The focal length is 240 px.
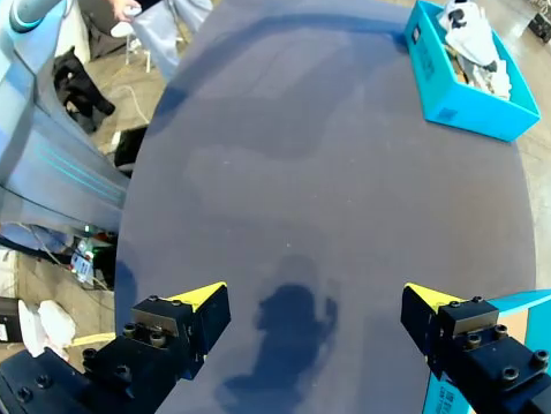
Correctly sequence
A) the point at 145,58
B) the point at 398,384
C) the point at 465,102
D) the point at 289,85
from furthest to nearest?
1. the point at 145,58
2. the point at 289,85
3. the point at 465,102
4. the point at 398,384

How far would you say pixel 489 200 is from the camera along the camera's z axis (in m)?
0.38

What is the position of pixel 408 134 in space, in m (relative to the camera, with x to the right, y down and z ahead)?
(0.277, -0.155, 0.441)

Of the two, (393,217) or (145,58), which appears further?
(145,58)

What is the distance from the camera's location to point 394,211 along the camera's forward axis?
0.40m

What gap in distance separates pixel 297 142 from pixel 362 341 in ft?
1.27

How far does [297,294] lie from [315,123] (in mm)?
326

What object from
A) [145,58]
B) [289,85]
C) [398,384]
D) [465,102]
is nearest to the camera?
[398,384]

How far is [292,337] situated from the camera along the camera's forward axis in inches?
14.49

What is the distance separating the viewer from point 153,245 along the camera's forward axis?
0.43 m

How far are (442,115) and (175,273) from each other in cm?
63.6

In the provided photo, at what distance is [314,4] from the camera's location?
59.8 cm

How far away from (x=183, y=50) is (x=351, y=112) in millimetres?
1855

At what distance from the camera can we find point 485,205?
38.2 cm

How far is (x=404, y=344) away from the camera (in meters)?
0.34

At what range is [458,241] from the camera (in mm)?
373

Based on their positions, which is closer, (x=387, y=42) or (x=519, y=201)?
(x=519, y=201)

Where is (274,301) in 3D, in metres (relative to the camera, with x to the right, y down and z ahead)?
(-0.005, 0.158, 0.387)

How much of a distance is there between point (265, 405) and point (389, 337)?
0.26 m

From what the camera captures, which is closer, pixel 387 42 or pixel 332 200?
pixel 332 200

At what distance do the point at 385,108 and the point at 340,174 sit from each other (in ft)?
0.65

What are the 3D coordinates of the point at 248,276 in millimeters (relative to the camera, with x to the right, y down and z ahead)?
(-48, 117, 402)

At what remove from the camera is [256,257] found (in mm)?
409
